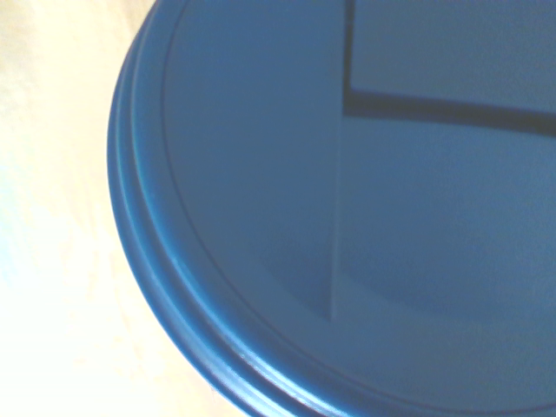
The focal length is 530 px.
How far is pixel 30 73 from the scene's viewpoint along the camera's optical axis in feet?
1.14

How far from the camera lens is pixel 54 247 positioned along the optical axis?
426 millimetres

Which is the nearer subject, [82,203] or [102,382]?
[82,203]

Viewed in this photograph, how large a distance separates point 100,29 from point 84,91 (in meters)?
0.04

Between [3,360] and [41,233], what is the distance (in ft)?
0.55

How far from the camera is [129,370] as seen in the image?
20.40 inches

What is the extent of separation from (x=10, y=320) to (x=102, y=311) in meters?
0.08

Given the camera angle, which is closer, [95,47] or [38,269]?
[95,47]

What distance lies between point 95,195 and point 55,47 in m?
0.11

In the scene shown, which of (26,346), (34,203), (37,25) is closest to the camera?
(37,25)

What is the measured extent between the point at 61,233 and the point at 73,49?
0.495 ft

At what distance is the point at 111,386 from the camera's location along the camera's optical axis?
53.0 centimetres

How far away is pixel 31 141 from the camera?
1.222ft

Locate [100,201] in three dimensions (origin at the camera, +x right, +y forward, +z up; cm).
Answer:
(-13.6, 40.3, 0.2)

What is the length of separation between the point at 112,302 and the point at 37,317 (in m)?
0.07

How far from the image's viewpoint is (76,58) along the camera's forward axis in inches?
13.53

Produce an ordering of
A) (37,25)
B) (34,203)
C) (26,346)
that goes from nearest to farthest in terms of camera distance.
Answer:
(37,25) < (34,203) < (26,346)

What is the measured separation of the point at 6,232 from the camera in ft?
1.36

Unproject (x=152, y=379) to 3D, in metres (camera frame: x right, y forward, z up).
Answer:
(-0.126, 0.528, -0.175)

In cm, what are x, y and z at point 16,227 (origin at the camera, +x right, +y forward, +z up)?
(-20.4, 41.3, -1.8)

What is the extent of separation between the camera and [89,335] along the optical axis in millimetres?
487

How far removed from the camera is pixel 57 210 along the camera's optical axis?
40.6cm

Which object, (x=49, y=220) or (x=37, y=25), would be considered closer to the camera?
(x=37, y=25)
